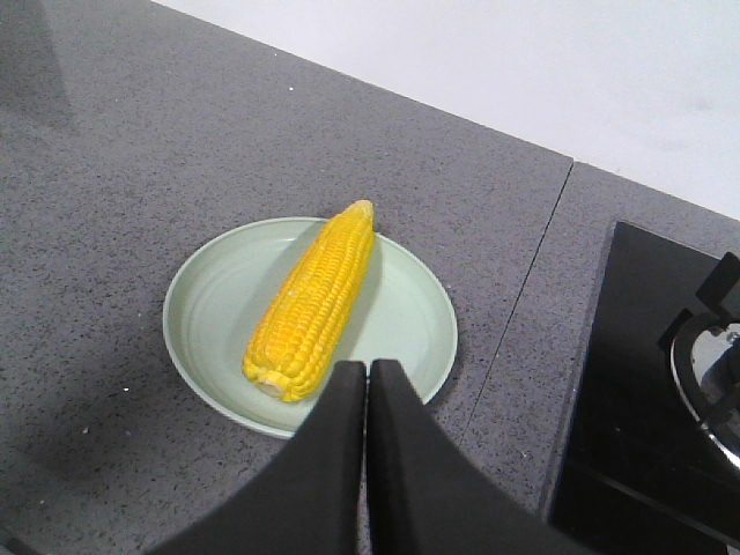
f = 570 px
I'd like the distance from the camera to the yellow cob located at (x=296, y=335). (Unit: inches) approximately 13.4 in
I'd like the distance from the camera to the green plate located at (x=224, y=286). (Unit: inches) approximately 16.0 in
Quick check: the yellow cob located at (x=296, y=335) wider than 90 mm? no
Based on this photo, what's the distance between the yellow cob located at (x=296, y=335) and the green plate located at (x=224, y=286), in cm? approximately 9.4 cm
